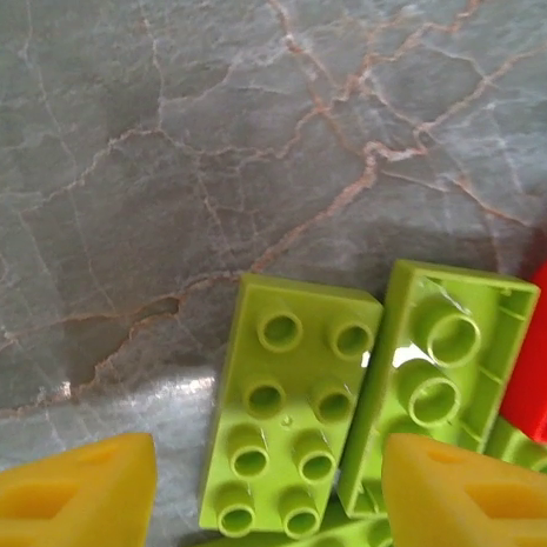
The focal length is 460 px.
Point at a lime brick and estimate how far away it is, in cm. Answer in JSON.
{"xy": [291, 412], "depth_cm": 10.7}
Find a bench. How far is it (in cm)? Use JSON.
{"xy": [128, 177], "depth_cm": 9.5}
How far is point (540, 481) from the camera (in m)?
0.070
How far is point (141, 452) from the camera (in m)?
0.083
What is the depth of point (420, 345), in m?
0.106
